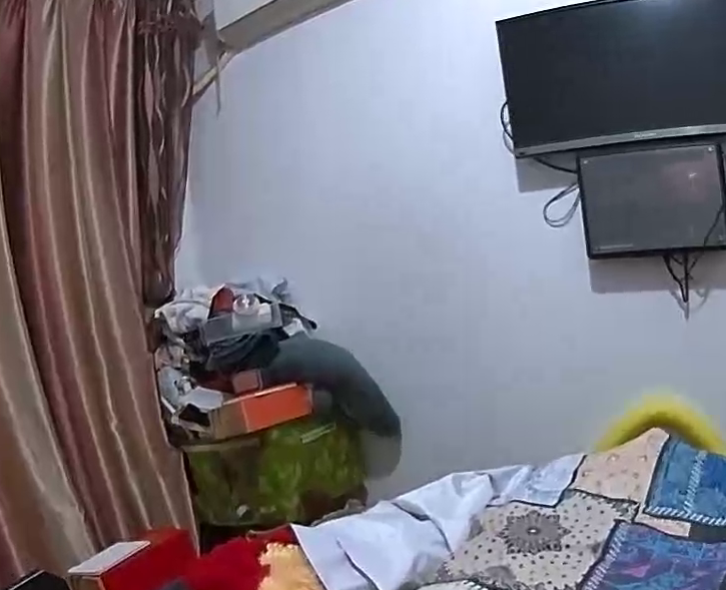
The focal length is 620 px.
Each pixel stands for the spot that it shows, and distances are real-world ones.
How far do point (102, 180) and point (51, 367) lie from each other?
67.4 cm

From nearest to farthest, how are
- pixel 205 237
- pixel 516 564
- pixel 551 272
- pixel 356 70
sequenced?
pixel 516 564 → pixel 551 272 → pixel 356 70 → pixel 205 237

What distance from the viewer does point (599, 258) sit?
1.59 metres

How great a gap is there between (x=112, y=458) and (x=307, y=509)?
0.66 m

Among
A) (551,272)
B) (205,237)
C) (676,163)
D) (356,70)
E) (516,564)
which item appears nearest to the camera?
(516,564)

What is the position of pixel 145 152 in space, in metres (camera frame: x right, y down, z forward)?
(-0.840, -0.576, 2.238)

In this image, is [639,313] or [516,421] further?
[516,421]

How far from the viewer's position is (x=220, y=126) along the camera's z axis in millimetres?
2394

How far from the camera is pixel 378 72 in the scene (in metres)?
1.99

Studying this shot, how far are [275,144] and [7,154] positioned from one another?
973 millimetres

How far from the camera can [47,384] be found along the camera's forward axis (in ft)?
5.80

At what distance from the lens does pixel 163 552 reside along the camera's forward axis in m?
1.21

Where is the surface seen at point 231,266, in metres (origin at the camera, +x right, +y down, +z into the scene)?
(-0.512, -0.124, 2.382)

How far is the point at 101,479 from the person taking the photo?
1.78 meters

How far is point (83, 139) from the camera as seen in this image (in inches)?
78.31

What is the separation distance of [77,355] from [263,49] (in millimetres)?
1297

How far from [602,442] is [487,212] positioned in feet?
2.50

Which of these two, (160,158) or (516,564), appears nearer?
(516,564)

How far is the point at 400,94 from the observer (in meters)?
1.95

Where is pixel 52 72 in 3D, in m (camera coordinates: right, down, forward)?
(-1.120, -0.846, 1.907)

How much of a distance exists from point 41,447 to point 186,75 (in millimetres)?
1511

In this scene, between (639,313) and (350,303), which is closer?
(639,313)

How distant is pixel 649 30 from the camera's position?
1.46m
